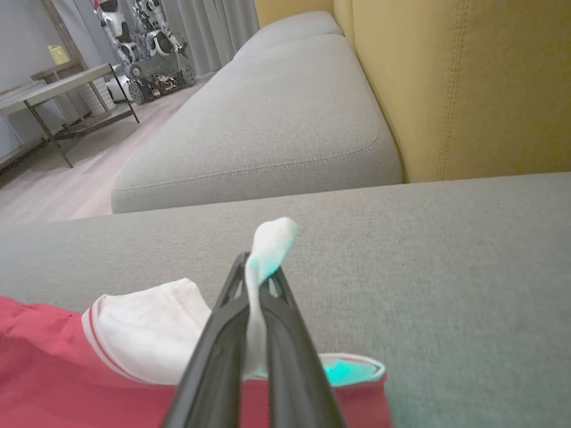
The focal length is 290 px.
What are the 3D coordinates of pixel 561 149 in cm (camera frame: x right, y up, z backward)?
(32.4, 7.6, -37.3)

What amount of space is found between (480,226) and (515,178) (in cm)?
10.8

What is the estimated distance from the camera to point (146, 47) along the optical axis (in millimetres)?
3003

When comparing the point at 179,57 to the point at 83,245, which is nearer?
the point at 83,245

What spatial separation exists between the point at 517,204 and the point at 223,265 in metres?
0.249

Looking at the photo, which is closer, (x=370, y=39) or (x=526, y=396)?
(x=526, y=396)

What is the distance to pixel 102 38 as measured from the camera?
128.91 inches

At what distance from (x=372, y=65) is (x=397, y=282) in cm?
68.6

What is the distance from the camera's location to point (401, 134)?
50.8cm

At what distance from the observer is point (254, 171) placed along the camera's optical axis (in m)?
0.494

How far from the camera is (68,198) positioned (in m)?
1.426

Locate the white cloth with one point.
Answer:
[264, 249]

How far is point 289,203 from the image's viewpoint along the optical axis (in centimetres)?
32.8

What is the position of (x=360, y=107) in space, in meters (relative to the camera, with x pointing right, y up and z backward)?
(0.138, 0.196, -0.579)

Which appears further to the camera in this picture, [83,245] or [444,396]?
[83,245]

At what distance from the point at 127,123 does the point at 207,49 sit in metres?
1.507

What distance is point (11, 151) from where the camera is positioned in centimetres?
193.1

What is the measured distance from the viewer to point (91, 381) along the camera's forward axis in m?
0.157
